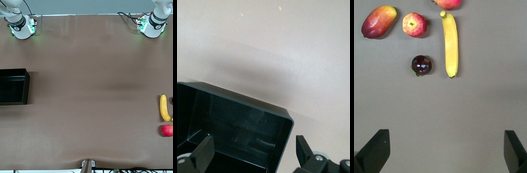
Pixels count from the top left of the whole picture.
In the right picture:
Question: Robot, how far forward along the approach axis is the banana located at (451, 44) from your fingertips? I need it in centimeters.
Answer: 40.2 centimeters

